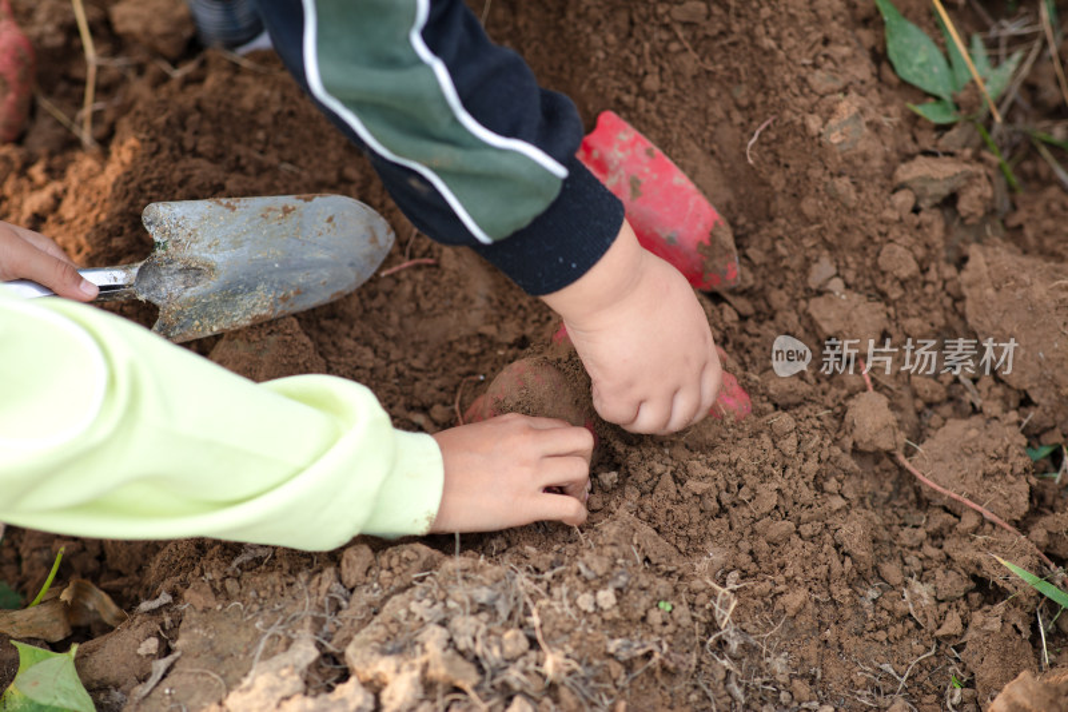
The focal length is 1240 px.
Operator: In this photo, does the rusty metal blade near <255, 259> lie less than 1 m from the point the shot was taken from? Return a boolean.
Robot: True
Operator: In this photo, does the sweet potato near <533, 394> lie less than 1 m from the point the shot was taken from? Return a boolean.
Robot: True
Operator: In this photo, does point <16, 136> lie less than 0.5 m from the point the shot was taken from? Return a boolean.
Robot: False
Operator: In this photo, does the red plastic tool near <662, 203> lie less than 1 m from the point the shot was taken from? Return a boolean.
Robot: True
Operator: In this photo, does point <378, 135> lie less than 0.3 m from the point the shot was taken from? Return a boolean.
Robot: False
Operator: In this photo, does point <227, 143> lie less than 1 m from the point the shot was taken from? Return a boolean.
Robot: True
